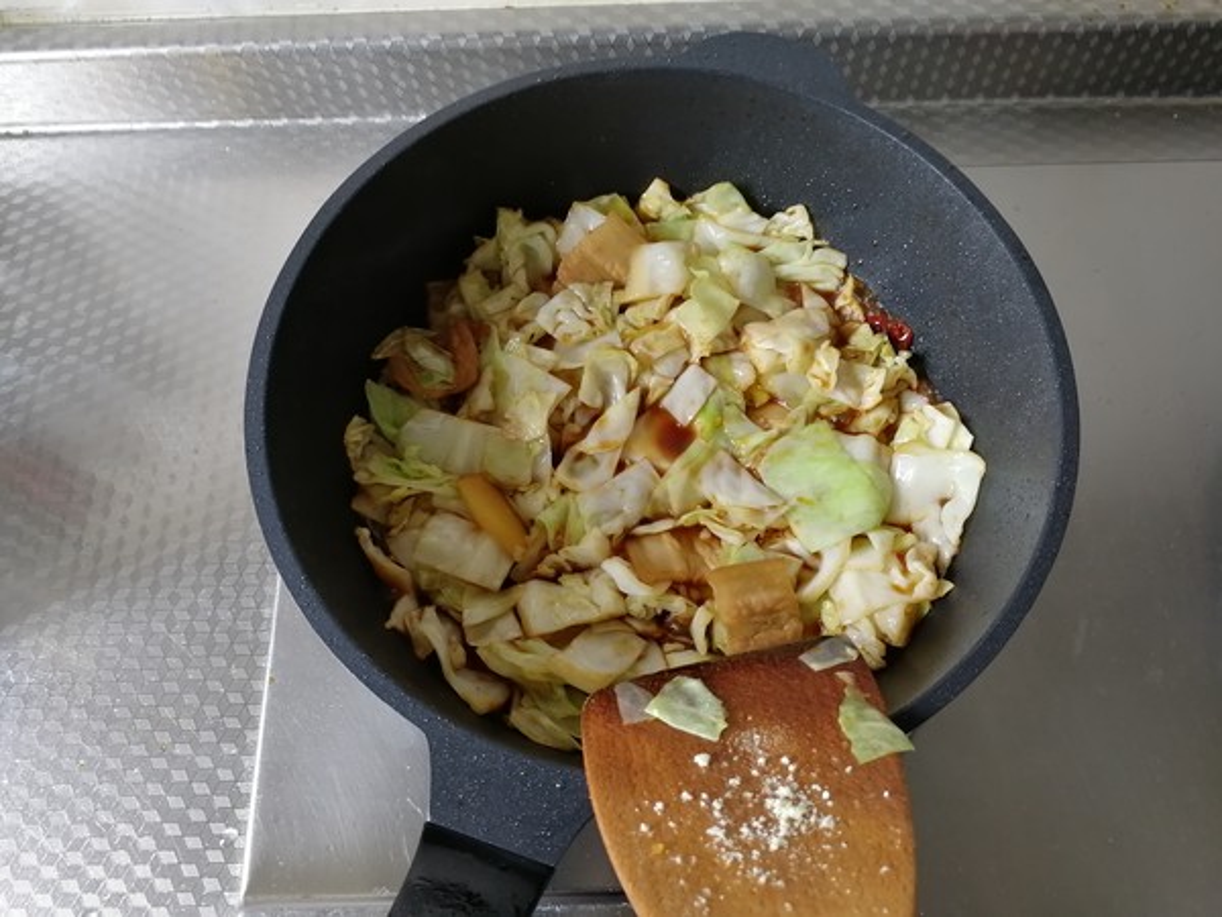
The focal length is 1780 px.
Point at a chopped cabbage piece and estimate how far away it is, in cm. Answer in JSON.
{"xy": [825, 486], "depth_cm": 63.2}
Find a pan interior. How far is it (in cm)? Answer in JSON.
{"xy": [695, 153], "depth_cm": 67.1}
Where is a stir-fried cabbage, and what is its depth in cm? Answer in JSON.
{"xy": [650, 455], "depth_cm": 65.2}
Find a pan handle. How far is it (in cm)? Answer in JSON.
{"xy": [772, 64], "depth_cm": 62.9}
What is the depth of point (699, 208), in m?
0.682
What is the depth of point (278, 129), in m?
0.797
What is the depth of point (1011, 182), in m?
0.778
